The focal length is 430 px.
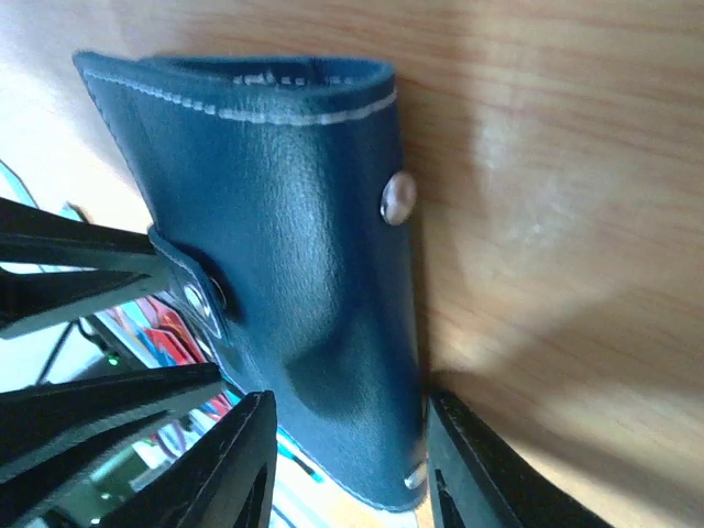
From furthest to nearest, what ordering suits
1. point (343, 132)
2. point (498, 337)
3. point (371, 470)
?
point (371, 470) > point (498, 337) > point (343, 132)

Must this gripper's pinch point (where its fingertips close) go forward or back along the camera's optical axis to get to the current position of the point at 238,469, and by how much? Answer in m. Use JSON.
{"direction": "back", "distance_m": 0.026}

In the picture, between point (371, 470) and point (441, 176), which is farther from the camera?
point (371, 470)

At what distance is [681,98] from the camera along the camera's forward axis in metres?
0.038

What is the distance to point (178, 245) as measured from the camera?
0.340 ft

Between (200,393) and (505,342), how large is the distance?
83 millimetres

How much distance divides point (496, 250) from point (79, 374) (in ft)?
1.772

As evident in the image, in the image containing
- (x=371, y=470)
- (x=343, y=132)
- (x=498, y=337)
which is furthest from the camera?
(x=371, y=470)

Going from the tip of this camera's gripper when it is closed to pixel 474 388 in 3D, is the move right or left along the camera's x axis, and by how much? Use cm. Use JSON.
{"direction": "right", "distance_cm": 2.4}

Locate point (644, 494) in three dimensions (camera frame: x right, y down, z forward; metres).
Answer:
(0.048, 0.038, 0.070)

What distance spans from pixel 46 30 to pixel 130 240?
6.7 cm

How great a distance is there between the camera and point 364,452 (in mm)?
93

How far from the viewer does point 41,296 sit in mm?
138

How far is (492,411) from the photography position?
0.085 metres

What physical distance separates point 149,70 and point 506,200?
60mm

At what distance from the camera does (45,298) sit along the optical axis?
0.450 ft

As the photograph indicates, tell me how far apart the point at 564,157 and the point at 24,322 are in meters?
0.158

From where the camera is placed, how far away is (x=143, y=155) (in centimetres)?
8.8

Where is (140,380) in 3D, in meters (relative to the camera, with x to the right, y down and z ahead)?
(-0.052, 0.030, 0.107)

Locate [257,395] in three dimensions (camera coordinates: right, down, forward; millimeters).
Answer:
(-18, 27, 87)

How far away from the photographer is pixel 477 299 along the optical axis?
7.0 centimetres

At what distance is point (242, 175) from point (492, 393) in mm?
60

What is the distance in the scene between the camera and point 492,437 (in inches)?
2.71

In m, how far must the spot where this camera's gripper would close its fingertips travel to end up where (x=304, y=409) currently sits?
0.012

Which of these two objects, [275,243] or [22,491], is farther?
[22,491]

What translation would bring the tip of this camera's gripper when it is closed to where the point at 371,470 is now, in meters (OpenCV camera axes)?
(0.004, 0.013, 0.001)

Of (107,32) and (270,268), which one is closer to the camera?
(270,268)
